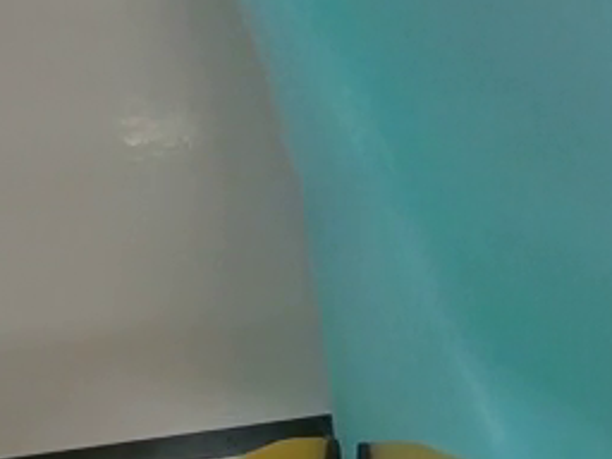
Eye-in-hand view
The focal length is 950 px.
Input: Camera-to-spot at pixel (536, 316) range? [inches] A rough figure will do. Answer in JSON.
Output: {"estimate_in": 5}
Input: Tell me the distance from the viewpoint to the spot at pixel (249, 359). [inches] A rough figure will do. Answer in JSON.
Output: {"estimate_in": 5}
Input: Depth to the spot at pixel (572, 194), please. [inches] A rough figure will do. Answer in JSON.
Output: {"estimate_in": 5}
Input: Find the distance between the spot at pixel (457, 438) and the camera. [inches] A rough figure will do. Answer in JSON.
Output: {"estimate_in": 5}
Input: For this image, determine the depth of the spot at pixel (132, 151). [inches] A rough figure will do. Answer in JSON.
Output: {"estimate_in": 5}
Input: How far is the spot at pixel (106, 393) from me, looking through this camera? [inches] A rough figure will do. Answer in JSON.
Output: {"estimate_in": 5}
Input: What's the as-the-crow-flies distance from the spot at pixel (572, 194) to the spot at pixel (249, 359)? [inches] A rough figure will do. Answer in JSON.
Output: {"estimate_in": 2}
